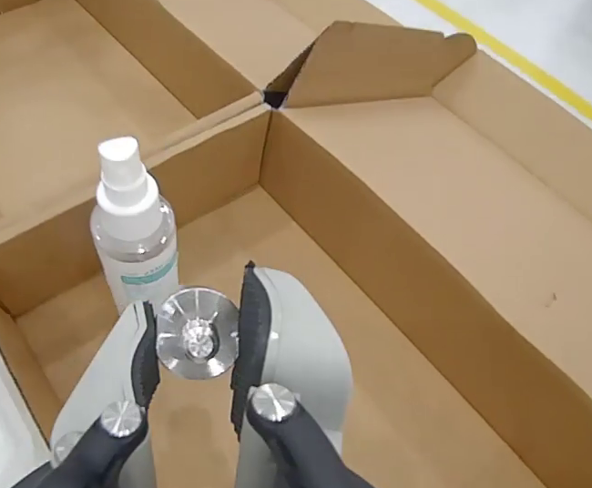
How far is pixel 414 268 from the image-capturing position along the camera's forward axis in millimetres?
268

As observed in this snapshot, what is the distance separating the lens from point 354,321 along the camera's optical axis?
0.956ft

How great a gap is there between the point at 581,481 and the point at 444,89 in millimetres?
330

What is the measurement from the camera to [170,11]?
0.339 metres

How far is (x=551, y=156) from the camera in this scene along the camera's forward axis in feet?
1.328

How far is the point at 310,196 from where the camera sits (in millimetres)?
307

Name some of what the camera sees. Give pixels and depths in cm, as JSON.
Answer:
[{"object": "white spray bottle", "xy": [134, 228], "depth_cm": 17.9}]

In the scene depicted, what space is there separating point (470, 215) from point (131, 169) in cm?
22.2

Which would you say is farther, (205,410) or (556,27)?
(556,27)

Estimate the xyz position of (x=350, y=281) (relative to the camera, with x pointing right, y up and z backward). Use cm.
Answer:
(3.5, -2.6, -30.8)

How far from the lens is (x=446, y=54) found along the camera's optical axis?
1.343 ft

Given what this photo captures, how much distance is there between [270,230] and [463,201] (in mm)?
129

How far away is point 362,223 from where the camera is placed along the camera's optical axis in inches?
11.12

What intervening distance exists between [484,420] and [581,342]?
69 millimetres

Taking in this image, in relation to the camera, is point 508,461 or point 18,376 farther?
point 508,461

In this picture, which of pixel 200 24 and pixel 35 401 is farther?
pixel 200 24

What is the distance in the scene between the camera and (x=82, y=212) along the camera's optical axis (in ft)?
0.767

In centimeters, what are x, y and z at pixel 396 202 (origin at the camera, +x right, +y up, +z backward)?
(5.6, 2.3, -26.7)
